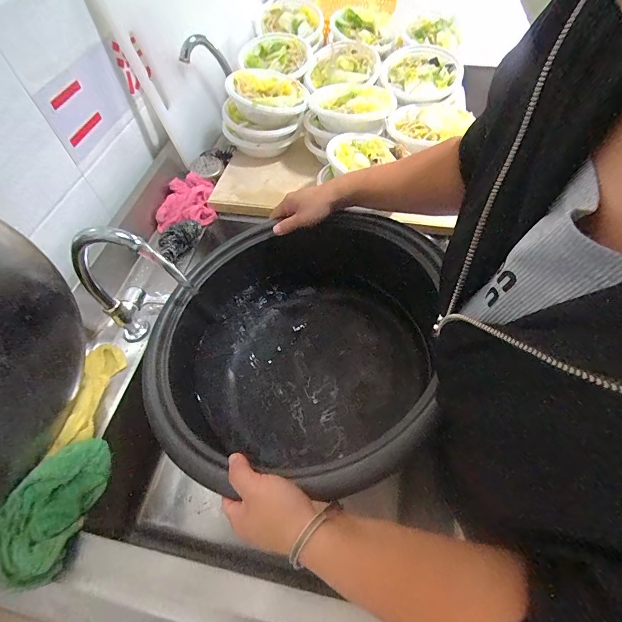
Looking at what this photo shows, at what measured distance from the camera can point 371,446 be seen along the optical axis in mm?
302

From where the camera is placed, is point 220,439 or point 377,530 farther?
point 220,439

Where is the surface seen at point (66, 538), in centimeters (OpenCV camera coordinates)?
(-26.1, 24.3, 36.9)

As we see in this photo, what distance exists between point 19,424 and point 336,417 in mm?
373

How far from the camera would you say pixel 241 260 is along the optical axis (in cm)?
51.5

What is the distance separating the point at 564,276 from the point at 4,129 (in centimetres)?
62.5

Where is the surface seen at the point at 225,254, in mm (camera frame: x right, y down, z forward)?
(-124, -81, 502)

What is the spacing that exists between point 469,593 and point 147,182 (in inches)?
28.38

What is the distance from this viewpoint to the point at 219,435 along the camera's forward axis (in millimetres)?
472

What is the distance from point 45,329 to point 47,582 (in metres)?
0.263

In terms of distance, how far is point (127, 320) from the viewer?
19.27 inches

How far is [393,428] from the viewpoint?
12.12 inches

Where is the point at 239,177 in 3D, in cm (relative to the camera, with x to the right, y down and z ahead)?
(-13.9, -25.8, 66.8)

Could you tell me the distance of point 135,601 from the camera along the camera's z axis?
352mm

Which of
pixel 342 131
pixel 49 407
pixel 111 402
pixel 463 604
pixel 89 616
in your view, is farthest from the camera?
pixel 342 131

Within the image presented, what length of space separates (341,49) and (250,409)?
0.743m

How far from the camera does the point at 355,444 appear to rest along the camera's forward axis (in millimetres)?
470

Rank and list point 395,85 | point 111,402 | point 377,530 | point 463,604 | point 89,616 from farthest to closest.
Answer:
point 395,85 → point 111,402 → point 89,616 → point 377,530 → point 463,604

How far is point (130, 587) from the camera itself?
35.9cm

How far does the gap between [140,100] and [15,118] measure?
0.235m

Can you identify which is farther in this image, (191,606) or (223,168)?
(223,168)

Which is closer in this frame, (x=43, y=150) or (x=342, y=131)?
(x=43, y=150)

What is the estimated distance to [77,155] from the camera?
530 mm
